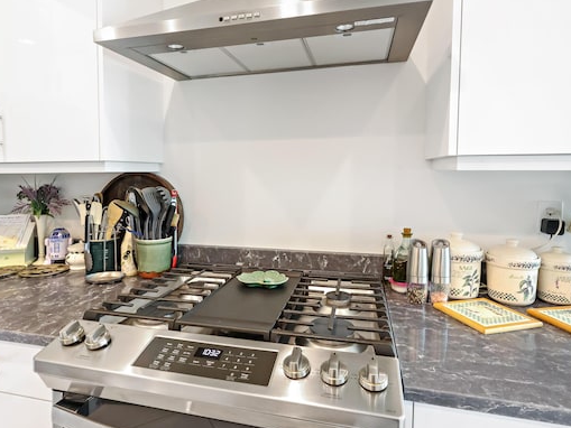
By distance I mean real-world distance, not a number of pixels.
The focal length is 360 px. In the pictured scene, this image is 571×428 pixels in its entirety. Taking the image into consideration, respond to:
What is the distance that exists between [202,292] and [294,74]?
89 cm

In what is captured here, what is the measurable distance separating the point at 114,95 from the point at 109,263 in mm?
629

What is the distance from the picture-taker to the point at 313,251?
143cm

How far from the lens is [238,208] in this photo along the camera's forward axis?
1522mm

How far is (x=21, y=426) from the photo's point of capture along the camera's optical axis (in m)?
0.92

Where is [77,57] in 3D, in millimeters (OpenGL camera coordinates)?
(-716, 538, -1229)

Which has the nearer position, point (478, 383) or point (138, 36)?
point (478, 383)

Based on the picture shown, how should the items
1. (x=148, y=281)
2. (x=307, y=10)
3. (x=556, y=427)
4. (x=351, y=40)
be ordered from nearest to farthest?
(x=556, y=427) < (x=307, y=10) < (x=351, y=40) < (x=148, y=281)

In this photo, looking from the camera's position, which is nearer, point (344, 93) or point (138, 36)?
point (138, 36)

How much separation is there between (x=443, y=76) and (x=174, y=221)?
1073 millimetres

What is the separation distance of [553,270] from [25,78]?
1.88 metres

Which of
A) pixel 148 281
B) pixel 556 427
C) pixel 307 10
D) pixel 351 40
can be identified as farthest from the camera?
pixel 148 281

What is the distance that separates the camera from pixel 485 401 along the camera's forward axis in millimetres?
660

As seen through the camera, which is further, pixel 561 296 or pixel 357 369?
pixel 561 296

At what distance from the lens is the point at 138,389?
2.39 ft

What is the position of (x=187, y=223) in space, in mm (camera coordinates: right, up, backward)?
(-429, -42, -1579)

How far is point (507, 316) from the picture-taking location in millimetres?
1005

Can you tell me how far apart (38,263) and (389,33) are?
162 cm

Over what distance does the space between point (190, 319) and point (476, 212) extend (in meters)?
1.05

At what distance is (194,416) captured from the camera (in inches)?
28.6

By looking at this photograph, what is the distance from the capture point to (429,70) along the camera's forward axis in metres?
1.28

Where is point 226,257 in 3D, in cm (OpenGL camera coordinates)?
(-25, -18, -151)

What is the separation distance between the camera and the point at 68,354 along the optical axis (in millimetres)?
784
